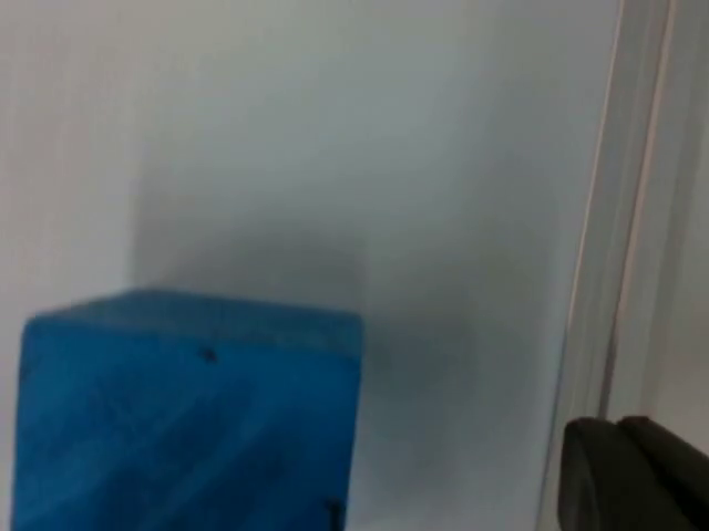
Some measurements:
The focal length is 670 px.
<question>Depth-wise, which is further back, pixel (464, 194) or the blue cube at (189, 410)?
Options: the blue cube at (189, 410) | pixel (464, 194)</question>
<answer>pixel (464, 194)</answer>
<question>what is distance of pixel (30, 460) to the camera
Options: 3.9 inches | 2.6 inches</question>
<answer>3.9 inches</answer>
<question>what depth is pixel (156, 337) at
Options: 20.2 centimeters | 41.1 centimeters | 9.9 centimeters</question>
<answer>9.9 centimeters</answer>
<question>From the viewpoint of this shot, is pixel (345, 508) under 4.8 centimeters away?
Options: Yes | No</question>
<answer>No</answer>
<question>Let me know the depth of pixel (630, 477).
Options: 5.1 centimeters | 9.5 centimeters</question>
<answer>9.5 centimeters</answer>
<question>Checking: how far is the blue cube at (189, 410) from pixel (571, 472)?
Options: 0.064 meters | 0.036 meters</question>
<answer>0.064 meters</answer>
